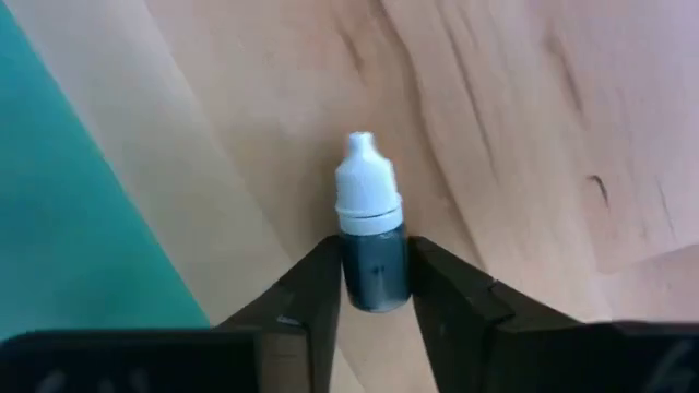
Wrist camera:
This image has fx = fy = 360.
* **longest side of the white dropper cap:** 1.1 in
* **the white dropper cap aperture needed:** 0.6 in
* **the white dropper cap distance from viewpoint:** 3.6 in
